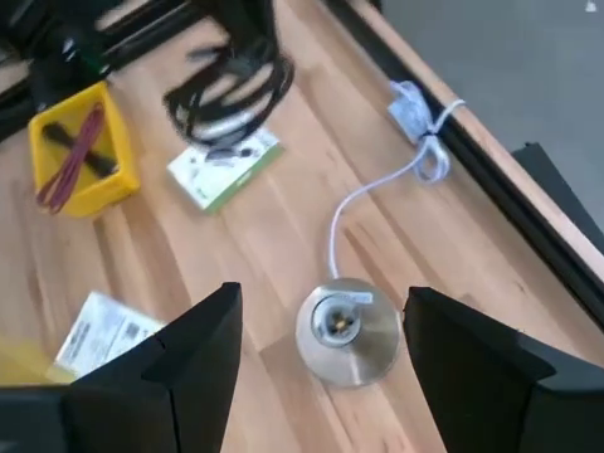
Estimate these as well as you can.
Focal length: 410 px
Along the gripper's forward direction, how far do the fingertips have left to the white card located at (112,327), in inches? Number only. 11.0
Along the gripper's forward direction, how far do the fingertips have left to the small yellow basket located at (96,193), in inches? Number only. 14.5
Where's the white card located at (112,327) relative to the claw, left or right? left
Which way should I jog the tool to line it up with the small yellow basket located at (96,193), left or right? left
How far is the white card located at (112,327) displaced vertically from the end effector's aim, in the end effector frame, in inches? down 7.9
